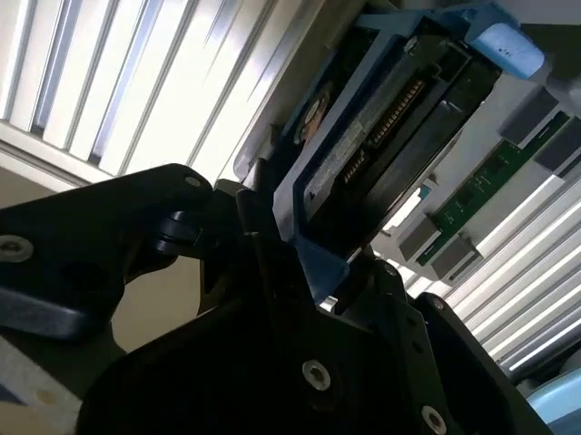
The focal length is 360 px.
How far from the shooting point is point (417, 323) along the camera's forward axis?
0.089 m

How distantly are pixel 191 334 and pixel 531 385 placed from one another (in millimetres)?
433

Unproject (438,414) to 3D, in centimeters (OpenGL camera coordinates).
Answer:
(2.7, -3.6, -6.6)

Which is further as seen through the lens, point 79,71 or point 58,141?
point 58,141

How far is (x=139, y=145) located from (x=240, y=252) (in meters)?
0.200

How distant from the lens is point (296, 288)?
82 mm

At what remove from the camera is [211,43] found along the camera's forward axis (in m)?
0.223

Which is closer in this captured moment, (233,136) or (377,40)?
(377,40)

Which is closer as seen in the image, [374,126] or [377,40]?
[374,126]

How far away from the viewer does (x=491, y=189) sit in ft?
0.801

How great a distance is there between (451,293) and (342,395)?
0.309 m

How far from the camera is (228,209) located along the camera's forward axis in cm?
10.9

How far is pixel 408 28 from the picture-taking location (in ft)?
0.383

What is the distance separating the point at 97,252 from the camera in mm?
69

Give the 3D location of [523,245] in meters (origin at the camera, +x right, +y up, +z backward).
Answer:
(0.201, -0.021, -0.308)

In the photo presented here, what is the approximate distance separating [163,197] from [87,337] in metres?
0.040

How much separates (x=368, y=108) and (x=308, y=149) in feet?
0.125

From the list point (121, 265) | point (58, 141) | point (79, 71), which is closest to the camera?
point (121, 265)

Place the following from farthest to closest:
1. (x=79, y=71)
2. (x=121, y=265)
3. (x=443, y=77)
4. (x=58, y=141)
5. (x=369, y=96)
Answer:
(x=58, y=141)
(x=79, y=71)
(x=369, y=96)
(x=443, y=77)
(x=121, y=265)

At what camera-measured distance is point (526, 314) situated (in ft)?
1.155

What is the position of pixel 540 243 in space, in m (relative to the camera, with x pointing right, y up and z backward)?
(0.216, -0.020, -0.307)

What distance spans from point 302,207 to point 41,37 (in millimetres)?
215

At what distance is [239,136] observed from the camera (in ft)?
0.835
